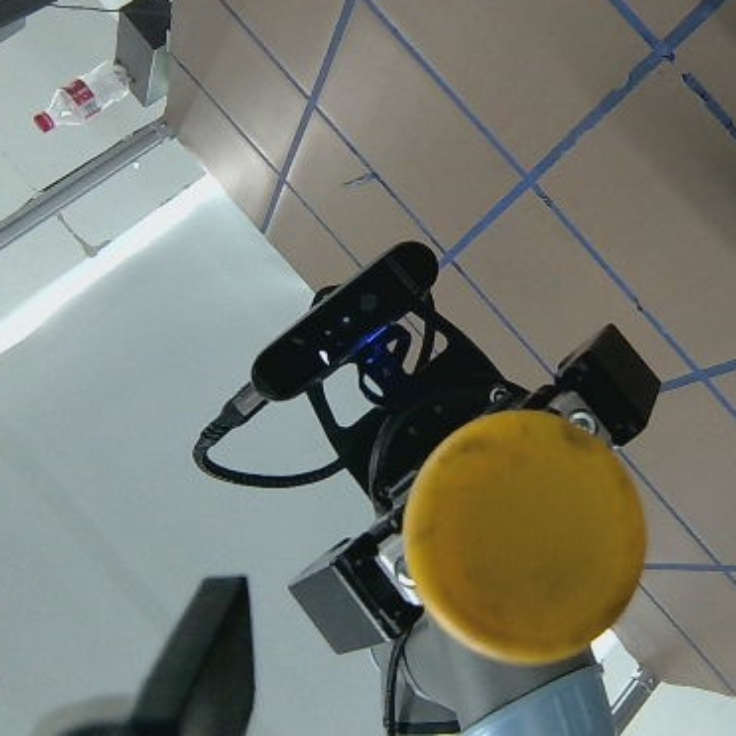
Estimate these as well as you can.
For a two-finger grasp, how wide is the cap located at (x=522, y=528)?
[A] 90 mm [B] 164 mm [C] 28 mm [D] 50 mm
D
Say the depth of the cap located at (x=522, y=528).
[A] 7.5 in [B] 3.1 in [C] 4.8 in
A
